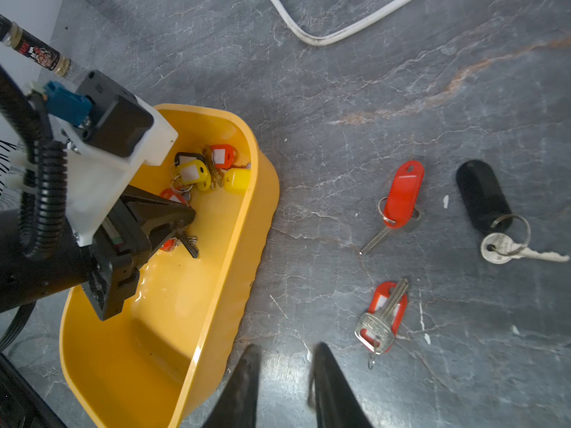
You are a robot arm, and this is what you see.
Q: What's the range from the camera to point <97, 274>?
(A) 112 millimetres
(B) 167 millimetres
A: B
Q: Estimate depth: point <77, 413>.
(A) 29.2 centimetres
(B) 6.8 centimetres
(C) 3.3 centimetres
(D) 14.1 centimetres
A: A
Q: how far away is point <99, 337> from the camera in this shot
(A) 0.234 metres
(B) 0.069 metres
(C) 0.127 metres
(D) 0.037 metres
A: A
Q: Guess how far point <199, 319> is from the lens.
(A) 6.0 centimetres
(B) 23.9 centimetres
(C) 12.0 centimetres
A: B
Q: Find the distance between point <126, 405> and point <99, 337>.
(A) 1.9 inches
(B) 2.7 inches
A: B
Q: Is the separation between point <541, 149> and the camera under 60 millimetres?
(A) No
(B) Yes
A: A
